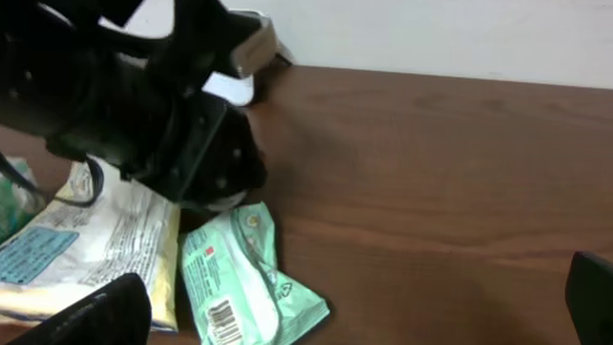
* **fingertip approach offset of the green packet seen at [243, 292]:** 11.1 centimeters
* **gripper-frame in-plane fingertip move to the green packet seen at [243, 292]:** 6.1 centimeters left, 10.3 centimeters down
